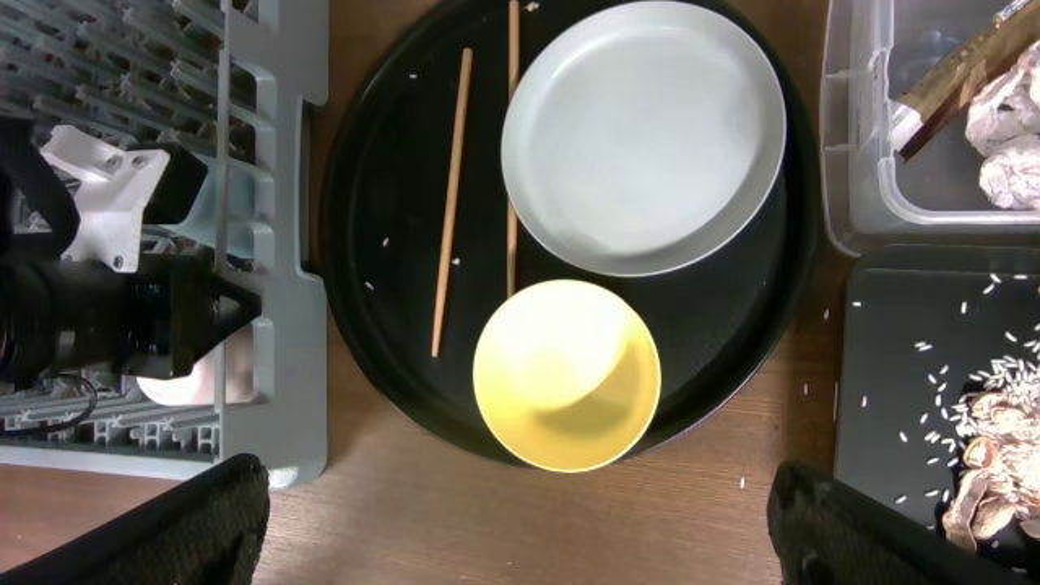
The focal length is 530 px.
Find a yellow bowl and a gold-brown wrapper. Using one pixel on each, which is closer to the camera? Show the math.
Yellow bowl: pixel (567, 374), depth ≈ 37.5 cm
Gold-brown wrapper: pixel (951, 82), depth ≈ 29.5 cm
Comparison: 29.5 < 37.5
Closer: gold-brown wrapper
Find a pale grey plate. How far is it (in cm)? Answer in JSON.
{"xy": [642, 137], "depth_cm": 37.0}
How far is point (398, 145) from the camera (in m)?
0.436
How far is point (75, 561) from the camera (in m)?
0.059
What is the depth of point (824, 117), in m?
0.331
